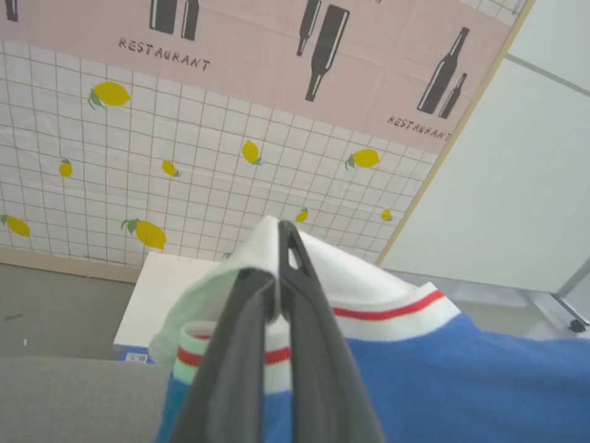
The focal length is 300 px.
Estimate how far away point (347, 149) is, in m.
0.730
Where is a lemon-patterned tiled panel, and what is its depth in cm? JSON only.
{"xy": [119, 172], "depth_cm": 71.2}
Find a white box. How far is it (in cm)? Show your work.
Position in the image: (162, 296)
Edges: (113, 340), (185, 257)
Span in pixels = √((185 - 113)² + (340 - 257)²) = 110 px
Physical span ≈ 28.8 cm
Depth = focal length · physical span / span in pixels = 300 · 28.8 / 110 = 78.5 cm
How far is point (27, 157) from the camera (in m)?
0.673
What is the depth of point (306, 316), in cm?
6.9
